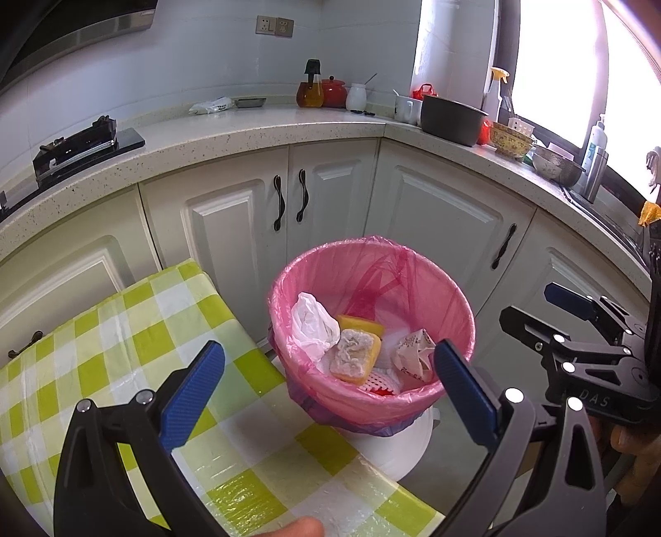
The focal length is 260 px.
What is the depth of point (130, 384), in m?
0.217
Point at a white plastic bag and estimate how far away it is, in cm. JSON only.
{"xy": [315, 331], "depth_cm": 27.8}
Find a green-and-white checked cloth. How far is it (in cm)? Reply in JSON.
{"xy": [262, 466], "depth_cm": 18.7}
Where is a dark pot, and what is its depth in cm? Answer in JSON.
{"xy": [448, 120], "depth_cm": 48.1}
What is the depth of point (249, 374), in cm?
26.5
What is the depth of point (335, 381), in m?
0.196
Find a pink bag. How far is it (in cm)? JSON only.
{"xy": [375, 278], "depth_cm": 39.3}
